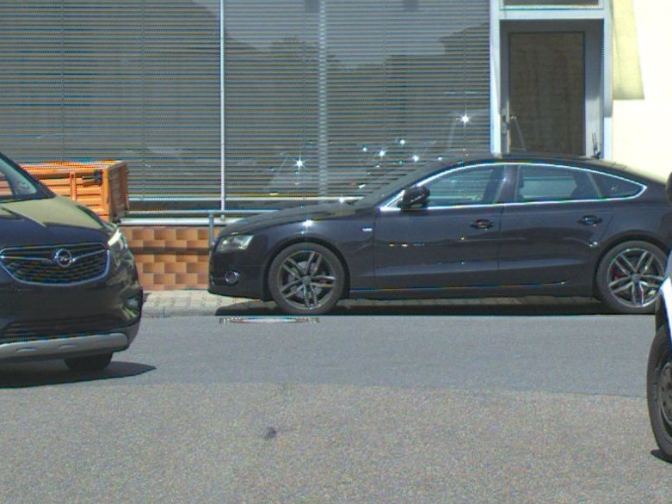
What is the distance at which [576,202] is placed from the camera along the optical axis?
25.1m

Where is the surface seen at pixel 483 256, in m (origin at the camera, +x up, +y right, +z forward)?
(-0.04, 1.25, 25.04)

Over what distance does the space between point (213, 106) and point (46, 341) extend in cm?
1461

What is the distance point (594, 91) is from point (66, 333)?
14919 millimetres

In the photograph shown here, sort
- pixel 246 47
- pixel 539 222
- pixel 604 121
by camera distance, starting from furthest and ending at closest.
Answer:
pixel 604 121 → pixel 246 47 → pixel 539 222

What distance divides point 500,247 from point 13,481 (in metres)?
12.6

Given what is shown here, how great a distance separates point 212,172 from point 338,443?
18.1 metres

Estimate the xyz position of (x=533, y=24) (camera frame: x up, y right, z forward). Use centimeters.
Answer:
(219, 192, 2853)

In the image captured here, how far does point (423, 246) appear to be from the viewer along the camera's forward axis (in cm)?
2510

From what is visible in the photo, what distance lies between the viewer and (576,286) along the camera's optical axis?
25.1m

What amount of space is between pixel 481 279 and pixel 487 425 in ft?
32.9

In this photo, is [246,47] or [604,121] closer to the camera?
[246,47]

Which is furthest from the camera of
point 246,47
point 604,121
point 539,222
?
point 604,121

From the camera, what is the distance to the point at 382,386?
1770 cm

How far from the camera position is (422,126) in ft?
105

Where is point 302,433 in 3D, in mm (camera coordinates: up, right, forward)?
(-894, -168, 14703)

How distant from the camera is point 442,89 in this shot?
32.0 metres

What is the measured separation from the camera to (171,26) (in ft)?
105

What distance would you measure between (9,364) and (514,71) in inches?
597

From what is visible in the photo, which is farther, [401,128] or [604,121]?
[604,121]

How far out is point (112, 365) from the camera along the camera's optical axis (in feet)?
60.6

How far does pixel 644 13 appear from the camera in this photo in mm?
27886
